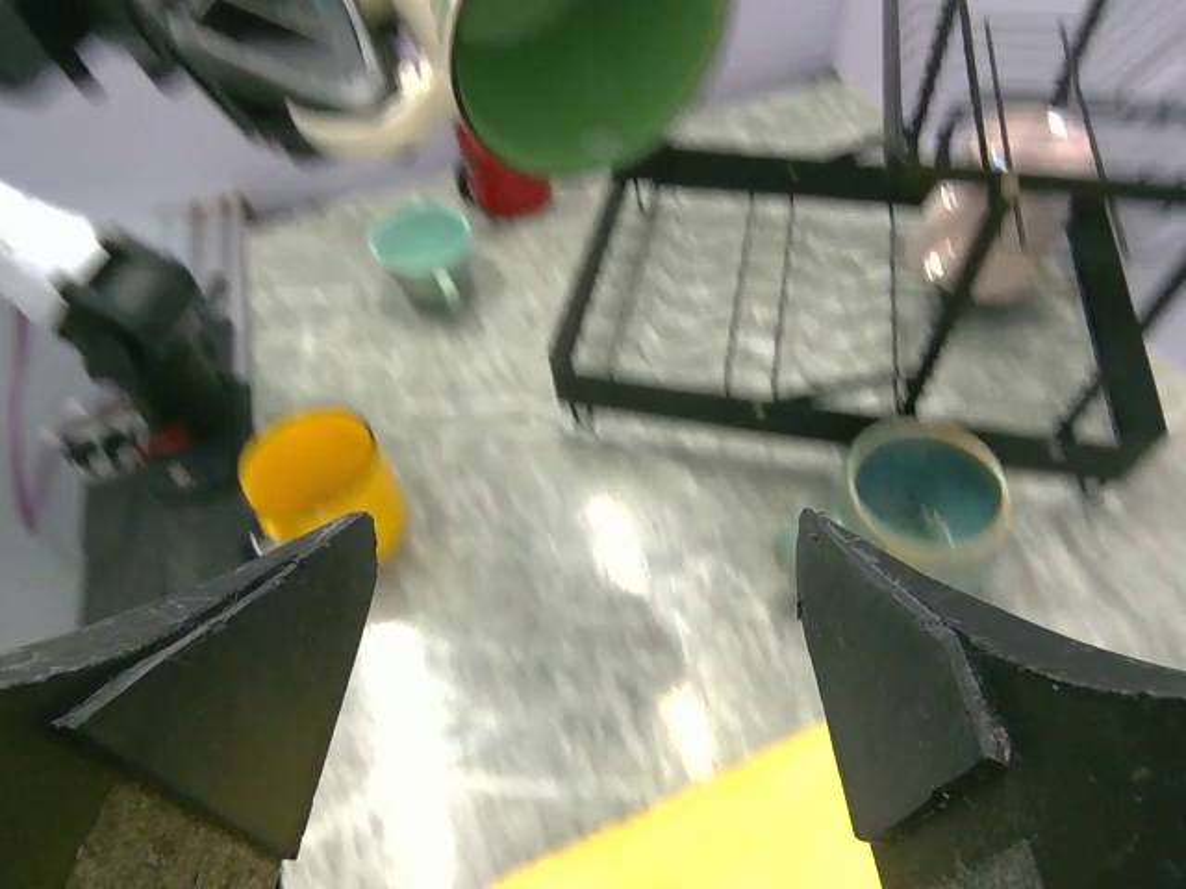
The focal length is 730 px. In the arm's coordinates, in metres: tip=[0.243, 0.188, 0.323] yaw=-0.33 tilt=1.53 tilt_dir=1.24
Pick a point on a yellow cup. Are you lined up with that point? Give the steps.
Yellow cup: pixel (315, 467)
Where the gripper would land if it went straight down: (632, 820)
Error right in the picture ≈ -0.217 m
Error up in the picture ≈ 0.214 m
Picture right, in the arm's axes = (cos(yaw), sin(yaw)) = (cos(-0.33), sin(-0.33)) = (0.946, -0.324)
Picture up, in the arm's axes = (-sin(yaw), cos(yaw)) = (0.324, 0.946)
Move = error right × picture right + error up × picture up = -0.217 × (0.946, -0.324) + 0.214 × (0.324, 0.946) = (-0.136, 0.273) m
New position = tip + move = (0.243, 0.188) + (-0.136, 0.273) = (0.107, 0.461) m
Length of the move = √((-0.136)² + 0.273²) = 0.305 m
Lined up (within 0.02 m)? 0.305 ≥ 0.02, so no
